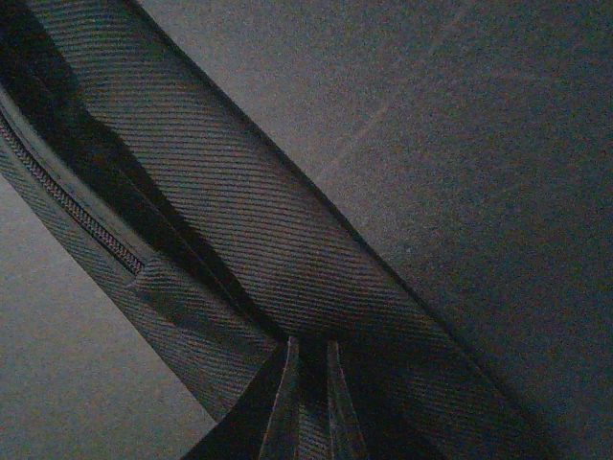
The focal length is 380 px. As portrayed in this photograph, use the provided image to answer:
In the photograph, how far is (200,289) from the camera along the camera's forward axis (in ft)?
0.34

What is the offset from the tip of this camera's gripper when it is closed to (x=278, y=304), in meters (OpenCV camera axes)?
(-0.009, -0.014, 0.003)

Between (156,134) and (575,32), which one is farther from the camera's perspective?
(156,134)

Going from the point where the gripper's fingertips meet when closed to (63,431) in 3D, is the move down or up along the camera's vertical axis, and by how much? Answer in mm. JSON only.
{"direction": "down", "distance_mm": 40}

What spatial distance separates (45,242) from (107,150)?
0.04m

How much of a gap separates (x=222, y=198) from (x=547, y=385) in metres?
0.09

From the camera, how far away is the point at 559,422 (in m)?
0.09

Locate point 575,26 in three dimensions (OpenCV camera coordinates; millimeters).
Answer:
(51, -38, 69)

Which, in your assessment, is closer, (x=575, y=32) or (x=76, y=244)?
(x=575, y=32)

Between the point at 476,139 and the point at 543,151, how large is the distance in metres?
0.01

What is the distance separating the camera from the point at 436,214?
84 millimetres

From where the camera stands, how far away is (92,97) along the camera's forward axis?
100 millimetres

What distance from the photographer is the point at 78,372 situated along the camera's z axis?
0.13 metres

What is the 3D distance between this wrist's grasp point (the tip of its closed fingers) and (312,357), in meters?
0.004

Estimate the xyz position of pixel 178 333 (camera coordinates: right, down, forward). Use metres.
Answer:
(-0.036, 0.030, 0.109)

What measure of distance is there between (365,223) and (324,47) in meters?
0.04

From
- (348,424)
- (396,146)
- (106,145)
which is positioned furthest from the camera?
(106,145)

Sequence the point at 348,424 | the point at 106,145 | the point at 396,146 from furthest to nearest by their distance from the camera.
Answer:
1. the point at 106,145
2. the point at 396,146
3. the point at 348,424

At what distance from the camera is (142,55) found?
92 millimetres

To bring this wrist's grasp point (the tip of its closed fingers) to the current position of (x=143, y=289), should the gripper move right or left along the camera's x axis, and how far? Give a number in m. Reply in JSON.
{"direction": "left", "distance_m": 0.048}

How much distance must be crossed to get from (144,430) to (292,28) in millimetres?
129

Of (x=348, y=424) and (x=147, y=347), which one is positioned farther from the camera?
(x=147, y=347)

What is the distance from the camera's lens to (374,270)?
89 mm

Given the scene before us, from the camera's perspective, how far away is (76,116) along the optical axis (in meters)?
0.10

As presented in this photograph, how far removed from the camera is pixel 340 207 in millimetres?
89

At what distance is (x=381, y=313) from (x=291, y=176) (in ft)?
0.13

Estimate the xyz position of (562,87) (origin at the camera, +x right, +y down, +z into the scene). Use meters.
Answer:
(0.051, -0.028, 0.072)
